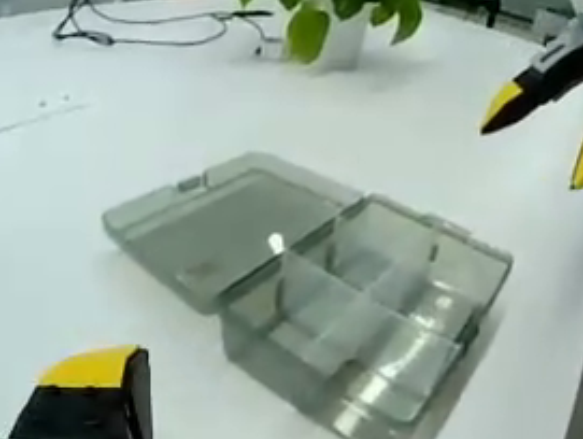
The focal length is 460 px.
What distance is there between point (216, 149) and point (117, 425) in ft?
1.294

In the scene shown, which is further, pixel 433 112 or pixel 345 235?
pixel 433 112

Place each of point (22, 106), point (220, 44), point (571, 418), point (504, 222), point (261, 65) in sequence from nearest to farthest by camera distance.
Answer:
point (571, 418) < point (504, 222) < point (22, 106) < point (261, 65) < point (220, 44)

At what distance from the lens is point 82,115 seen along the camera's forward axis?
0.481 meters

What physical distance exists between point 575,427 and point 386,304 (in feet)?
0.504

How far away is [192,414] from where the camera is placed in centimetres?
22.0

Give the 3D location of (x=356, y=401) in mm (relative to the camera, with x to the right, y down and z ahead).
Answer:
(24, 80, 187)

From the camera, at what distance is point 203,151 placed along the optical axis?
45.0cm

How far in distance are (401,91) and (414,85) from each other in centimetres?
6.5

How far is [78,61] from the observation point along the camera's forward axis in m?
0.627

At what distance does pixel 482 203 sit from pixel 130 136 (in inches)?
14.68

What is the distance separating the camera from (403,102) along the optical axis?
65.8 cm

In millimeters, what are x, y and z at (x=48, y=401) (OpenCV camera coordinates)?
(-55, 41, 84)

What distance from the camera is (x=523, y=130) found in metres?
0.628

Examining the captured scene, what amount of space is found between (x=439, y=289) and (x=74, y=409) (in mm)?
277

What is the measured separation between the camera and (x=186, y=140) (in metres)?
0.464

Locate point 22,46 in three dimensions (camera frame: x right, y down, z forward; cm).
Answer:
(-50.3, -27.5, 67.0)

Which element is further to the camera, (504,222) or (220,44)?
(220,44)

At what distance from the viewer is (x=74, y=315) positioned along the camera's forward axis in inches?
10.20

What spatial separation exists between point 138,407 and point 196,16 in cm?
103.6

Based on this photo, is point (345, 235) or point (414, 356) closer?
point (414, 356)

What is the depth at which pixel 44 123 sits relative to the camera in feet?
1.483

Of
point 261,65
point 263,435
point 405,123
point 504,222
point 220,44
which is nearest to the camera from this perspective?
point 263,435
